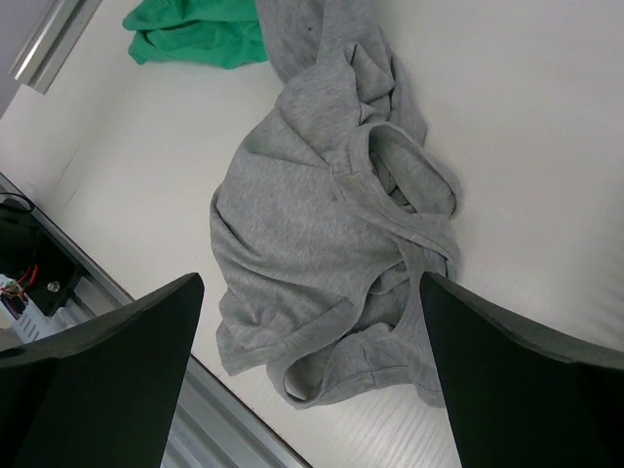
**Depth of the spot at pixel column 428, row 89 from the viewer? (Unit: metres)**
0.333 metres or so.

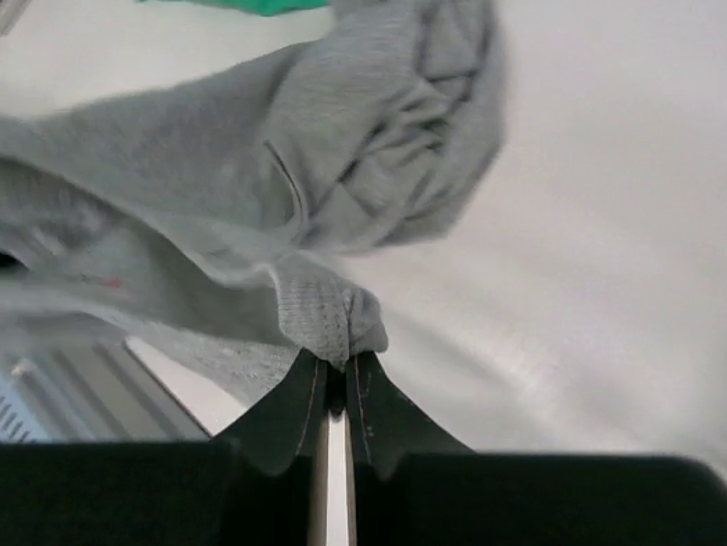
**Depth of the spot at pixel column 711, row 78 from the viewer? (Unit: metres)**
0.303 metres or so.

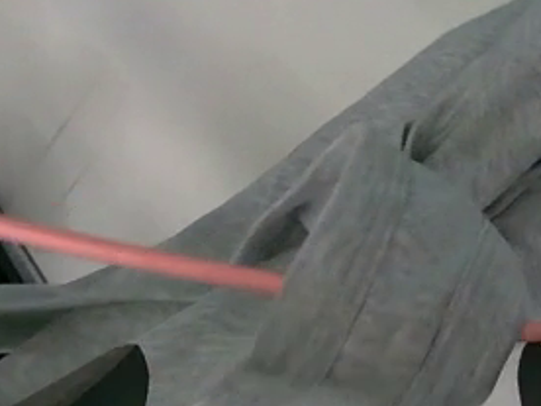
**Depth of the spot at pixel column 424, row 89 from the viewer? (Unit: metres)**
0.284 metres or so.

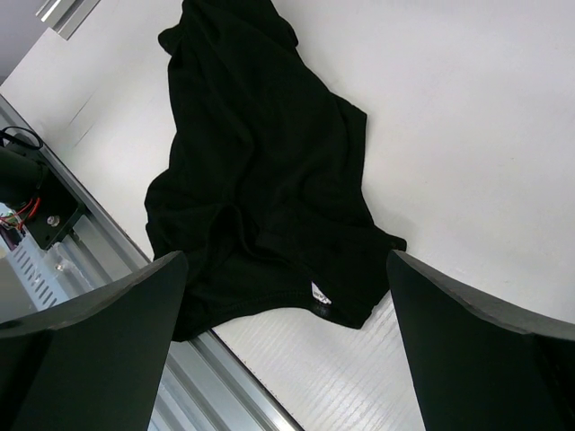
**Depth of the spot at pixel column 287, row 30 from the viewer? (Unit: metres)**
0.341 metres or so.

